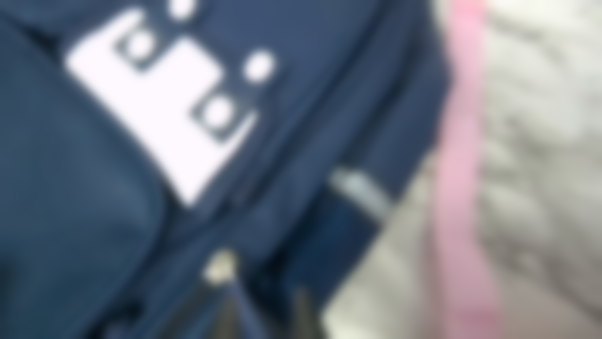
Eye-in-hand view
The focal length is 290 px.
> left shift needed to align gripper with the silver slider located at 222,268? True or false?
True.
